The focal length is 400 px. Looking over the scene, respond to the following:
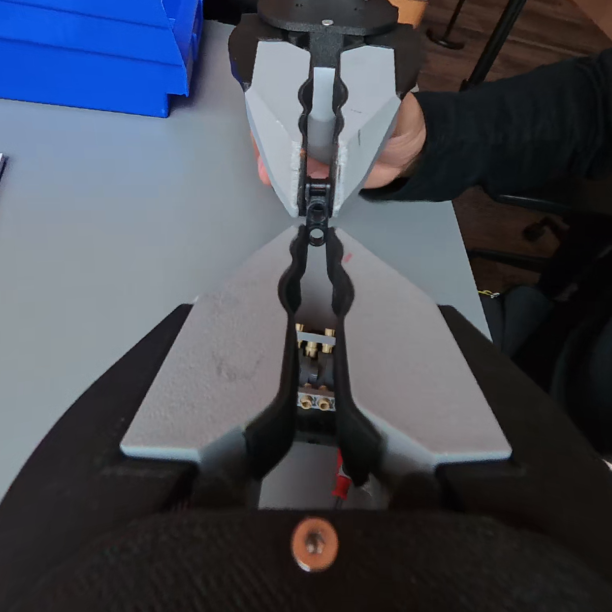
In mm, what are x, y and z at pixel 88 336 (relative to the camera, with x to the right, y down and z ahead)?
(-114, 14, 216)

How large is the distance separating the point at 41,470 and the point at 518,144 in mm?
370

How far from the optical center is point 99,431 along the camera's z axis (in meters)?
0.071

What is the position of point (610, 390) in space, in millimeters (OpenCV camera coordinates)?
(193, 51, 250)

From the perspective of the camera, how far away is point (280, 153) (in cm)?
13.9

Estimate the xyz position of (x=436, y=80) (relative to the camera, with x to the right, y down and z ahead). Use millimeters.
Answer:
(688, -1192, 1939)

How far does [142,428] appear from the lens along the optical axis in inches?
2.80

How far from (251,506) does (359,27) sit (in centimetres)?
22.2

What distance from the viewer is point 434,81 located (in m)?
1.926

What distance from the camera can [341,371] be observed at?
81 millimetres

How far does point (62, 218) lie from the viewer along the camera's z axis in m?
0.252

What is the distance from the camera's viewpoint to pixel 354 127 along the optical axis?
139 millimetres

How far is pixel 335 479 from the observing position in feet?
0.658

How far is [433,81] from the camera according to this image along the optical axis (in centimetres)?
193.4

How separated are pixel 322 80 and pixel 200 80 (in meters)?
0.224
